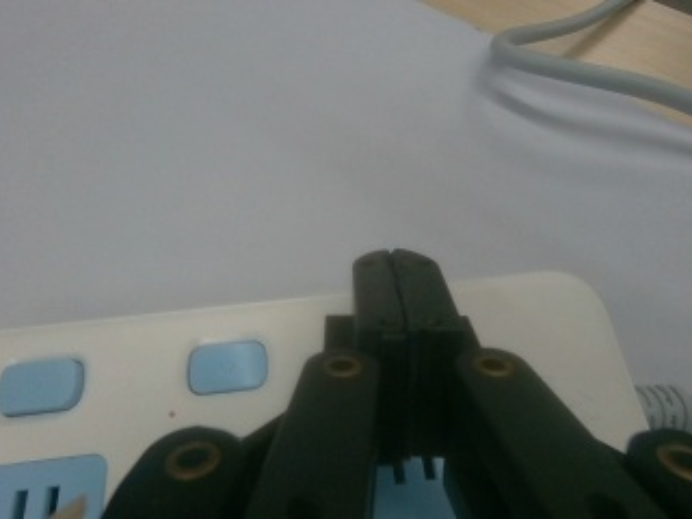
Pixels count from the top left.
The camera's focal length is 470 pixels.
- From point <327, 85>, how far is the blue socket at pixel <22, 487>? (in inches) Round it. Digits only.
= 6
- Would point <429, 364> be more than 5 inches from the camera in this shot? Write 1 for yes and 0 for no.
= 0
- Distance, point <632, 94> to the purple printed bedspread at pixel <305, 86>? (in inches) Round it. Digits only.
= No purple printed bedspread in this image.
